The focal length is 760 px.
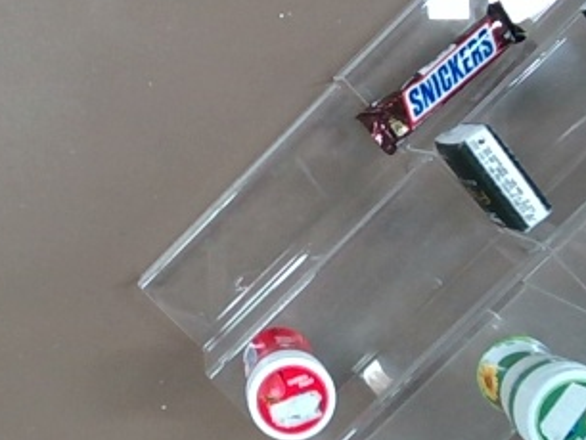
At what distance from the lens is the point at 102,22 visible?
57.8 centimetres

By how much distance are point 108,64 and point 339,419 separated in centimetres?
32.2

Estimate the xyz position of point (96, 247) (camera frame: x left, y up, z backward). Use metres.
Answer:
(0.157, -0.022, -0.597)

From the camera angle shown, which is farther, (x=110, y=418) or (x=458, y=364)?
(x=110, y=418)

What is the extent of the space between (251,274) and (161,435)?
15.2 cm

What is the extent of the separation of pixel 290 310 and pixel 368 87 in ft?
0.621

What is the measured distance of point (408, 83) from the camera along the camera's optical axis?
535 millimetres

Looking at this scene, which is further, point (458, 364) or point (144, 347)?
point (144, 347)

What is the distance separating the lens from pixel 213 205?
0.606m

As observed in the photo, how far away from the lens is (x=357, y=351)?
62.4 cm

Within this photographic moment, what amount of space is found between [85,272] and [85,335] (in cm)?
5.2

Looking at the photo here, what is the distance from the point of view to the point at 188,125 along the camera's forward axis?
1.960ft

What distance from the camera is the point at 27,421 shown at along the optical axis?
1.984 ft

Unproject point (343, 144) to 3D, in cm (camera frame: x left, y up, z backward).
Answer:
(-4.0, 6.1, -61.5)

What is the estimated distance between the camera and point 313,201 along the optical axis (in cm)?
61.7

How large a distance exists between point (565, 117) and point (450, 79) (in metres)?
0.138

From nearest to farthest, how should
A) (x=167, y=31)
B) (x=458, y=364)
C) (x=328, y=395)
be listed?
1. (x=328, y=395)
2. (x=458, y=364)
3. (x=167, y=31)

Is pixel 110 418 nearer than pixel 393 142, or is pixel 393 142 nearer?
pixel 393 142

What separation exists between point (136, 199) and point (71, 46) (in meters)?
0.132

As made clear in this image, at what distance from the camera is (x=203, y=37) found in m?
0.592

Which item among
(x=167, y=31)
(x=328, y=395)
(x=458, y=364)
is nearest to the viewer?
(x=328, y=395)

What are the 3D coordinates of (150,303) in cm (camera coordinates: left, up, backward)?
(11.5, -6.8, -60.9)

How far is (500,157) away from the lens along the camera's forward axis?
1.544 feet
